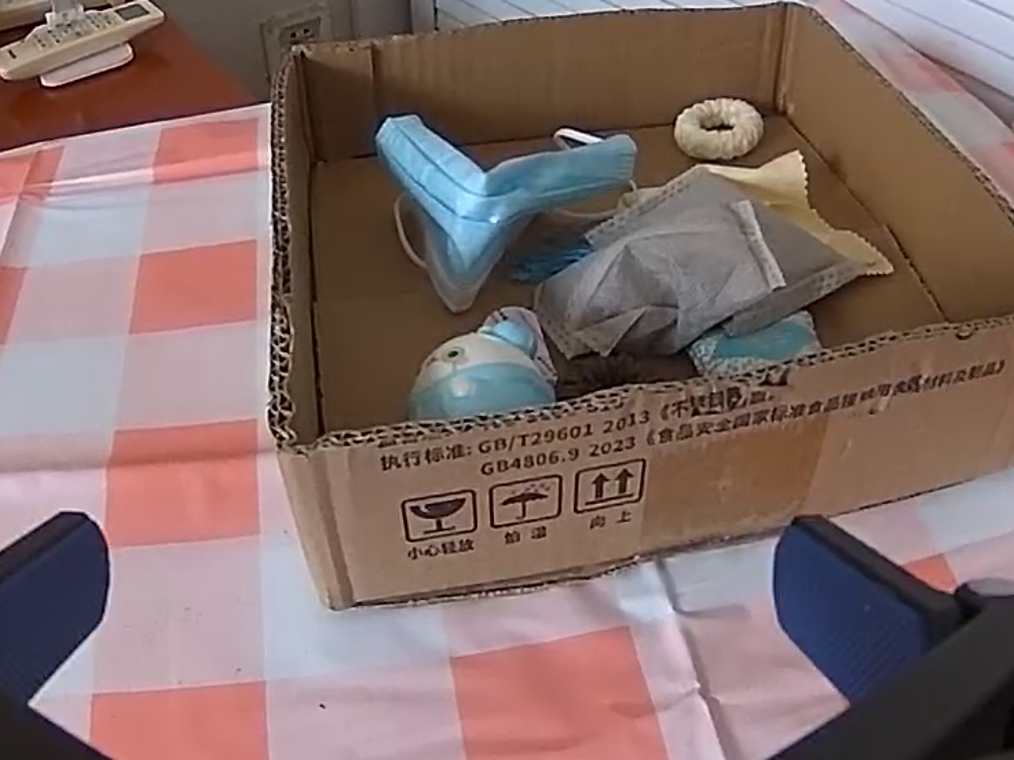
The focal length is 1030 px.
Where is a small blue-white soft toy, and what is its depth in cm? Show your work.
Pixel: (482, 376)
Opposite edges: (416, 376), (549, 353)
Size in pixels = √((549 - 416)² + (376 - 353)²) = 135 px
Physical size ≈ 4.2 cm
Distance = focal length · physical size / size in pixels = 1030 · 4.2 / 135 = 32.0 cm
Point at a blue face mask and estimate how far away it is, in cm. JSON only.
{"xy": [482, 197], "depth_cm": 35.2}
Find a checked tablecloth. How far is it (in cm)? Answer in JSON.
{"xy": [124, 321], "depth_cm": 41.3}
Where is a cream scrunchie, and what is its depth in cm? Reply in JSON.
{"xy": [718, 128], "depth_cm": 48.4}
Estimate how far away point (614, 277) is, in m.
0.34
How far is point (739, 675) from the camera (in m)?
0.27
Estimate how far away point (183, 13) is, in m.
1.04
